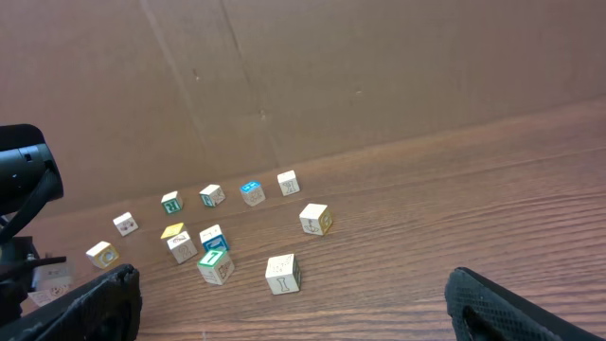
**Pixel [432, 194] closer than 20cm to the lens? (Y/N)**
N

**Please report the distance between the lens and pixel [237, 167]. [cm] Tell me briefly.**
68cm or so.

**Does pixel [526, 319] appear deeper in the image than pixel [172, 142]? (Y/N)**
N

**what depth is pixel [41, 116] at
[cm] Tell me briefly.**
70cm.

**What is the true 3D distance from pixel [41, 116] to pixel [348, 295], in cm? Tell me briefly.**
It's about 79cm.

**What's the camera depth reading for pixel [427, 309], in cm? Tell me briefly.**
Estimated at 28cm.

